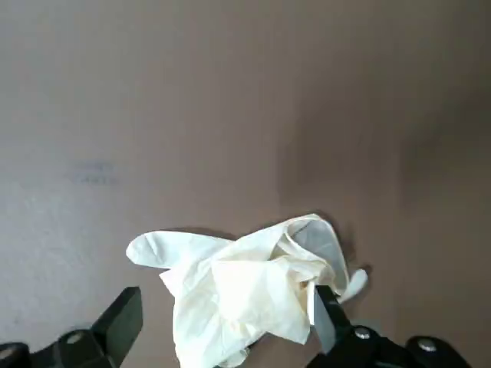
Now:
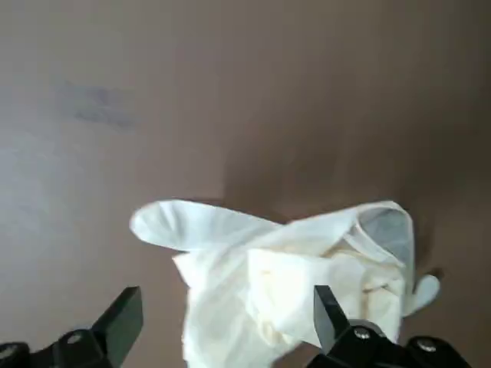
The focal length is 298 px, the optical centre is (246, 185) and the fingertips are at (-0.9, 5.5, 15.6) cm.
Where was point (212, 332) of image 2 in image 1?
[192, 330]
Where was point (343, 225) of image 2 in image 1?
[276, 236]
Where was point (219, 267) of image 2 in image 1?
[191, 278]
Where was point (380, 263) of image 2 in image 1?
[308, 261]
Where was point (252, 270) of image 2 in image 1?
[215, 277]
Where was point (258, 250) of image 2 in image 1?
[218, 261]
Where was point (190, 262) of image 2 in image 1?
[171, 276]
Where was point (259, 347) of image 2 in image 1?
[230, 339]
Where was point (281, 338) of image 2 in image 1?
[246, 331]
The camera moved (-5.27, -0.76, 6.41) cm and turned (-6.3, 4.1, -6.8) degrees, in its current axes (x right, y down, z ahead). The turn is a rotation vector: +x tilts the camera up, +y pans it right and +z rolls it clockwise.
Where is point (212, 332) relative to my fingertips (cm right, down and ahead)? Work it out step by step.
In image 1: (192, 330)
Lens distortion: small
With the camera's turn undone = (192, 330) rotated by (6.3, -4.1, 6.8) degrees = (158, 285)
Shift in x = 158 − 212 = -54 px
Pixels from centre = 158 − 246 = -88 px
Depth = (focal length × move right − pixels from centre × move ahead) ÷ shift = (298 × (-5.27) − (-88) × 6.41) ÷ (-54) = (-1570.46 − (-564.08)) ÷ (-54) = -1006.38 ÷ (-54) = 18.6 cm
Right of the camera = (x − centre x) × depth ÷ focal length = (212 − 246) × 18.6 ÷ 298 = -2.1 cm
Down from the camera = (y − centre y) × depth ÷ focal length = (332 − 185) × 18.6 ÷ 298 = 9.2 cm
Offset = (right, down, depth) − fingertips = (-2.1, 9.2, 18.6) − (-0.9, 5.5, 15.6) = (-1.2, 3.7, 3.0) cm
Would closing now pinch that exact spot? no
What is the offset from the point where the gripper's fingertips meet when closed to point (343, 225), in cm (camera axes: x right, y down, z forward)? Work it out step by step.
In image 1: (276, 236)
Lens distortion: small
With the camera's turn undone = (276, 236) rotated by (6.3, -4.1, 6.8) degrees = (250, 205)
Shift in x = 250 − 343 = -93 px
Pixels from centre = 250 − 246 = 4 px
Depth = (focal length × move right − pixels from centre × move ahead) ÷ shift = (298 × (-5.27) − 4 × 6.41) ÷ (-93) = (-1570.46 − 25.64) ÷ (-93) = -1596.1 ÷ (-93) = 17.2 cm
Right of the camera = (x − centre x) × depth ÷ focal length = (343 − 246) × 17.2 ÷ 298 = 5.6 cm
Down from the camera = (y − centre y) × depth ÷ focal length = (225 − 185) × 17.2 ÷ 298 = 2.3 cm
Offset = (right, down, depth) − fingertips = (5.6, 2.3, 17.2) − (-0.9, 5.5, 15.6) = (6.5, -3.2, 1.6) cm
Would closing now pinch that exact spot? no
